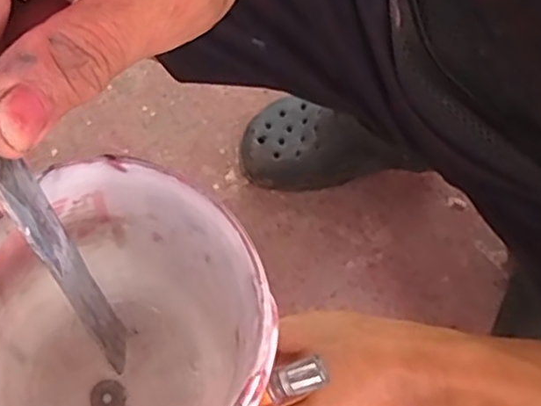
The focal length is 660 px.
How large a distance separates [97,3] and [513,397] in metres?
0.283

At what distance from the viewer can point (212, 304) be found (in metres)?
0.255

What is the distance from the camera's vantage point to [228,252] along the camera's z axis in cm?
21.8

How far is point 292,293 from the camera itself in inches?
27.30

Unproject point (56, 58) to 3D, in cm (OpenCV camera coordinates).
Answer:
(-5.5, -3.7, 16.2)

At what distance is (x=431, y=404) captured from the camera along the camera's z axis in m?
0.365

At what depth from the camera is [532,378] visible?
1.144 feet

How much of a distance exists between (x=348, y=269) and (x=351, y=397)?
361mm

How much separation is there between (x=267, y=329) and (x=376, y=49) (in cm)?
31.6

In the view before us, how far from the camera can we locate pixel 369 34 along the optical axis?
0.468m

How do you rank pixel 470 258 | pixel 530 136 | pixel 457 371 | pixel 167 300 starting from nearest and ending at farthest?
pixel 167 300
pixel 457 371
pixel 530 136
pixel 470 258

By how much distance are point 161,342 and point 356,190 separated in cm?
48.8

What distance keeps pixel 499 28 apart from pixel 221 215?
0.726 feet

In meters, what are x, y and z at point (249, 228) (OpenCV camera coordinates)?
(-0.024, 0.026, 0.713)

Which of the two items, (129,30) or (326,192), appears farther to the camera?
(326,192)

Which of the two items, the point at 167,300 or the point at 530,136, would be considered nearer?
the point at 167,300

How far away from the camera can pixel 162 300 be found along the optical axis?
28.7 cm

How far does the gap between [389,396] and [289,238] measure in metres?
0.364

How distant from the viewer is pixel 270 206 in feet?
2.390

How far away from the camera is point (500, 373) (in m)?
0.353

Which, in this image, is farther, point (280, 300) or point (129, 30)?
point (280, 300)

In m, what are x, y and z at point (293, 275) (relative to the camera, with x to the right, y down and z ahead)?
(0.021, 0.072, 0.699)

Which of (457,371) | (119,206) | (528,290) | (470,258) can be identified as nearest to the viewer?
(119,206)
